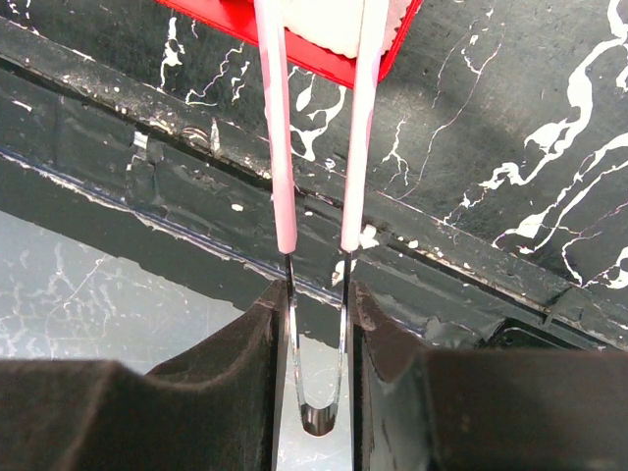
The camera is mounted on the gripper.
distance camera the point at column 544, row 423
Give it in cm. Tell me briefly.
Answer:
Maybe 2.9 cm.
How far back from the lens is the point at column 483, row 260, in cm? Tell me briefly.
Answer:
Approximately 29.8 cm.
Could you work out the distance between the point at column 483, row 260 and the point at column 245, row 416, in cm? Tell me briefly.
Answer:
roughly 26.4 cm
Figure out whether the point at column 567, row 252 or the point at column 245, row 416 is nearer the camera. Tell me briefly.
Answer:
Going with the point at column 245, row 416.
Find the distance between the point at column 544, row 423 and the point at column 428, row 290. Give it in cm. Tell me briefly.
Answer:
29.9 cm
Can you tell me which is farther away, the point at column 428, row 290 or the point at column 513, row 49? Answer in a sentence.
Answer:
The point at column 428, row 290 is deeper.
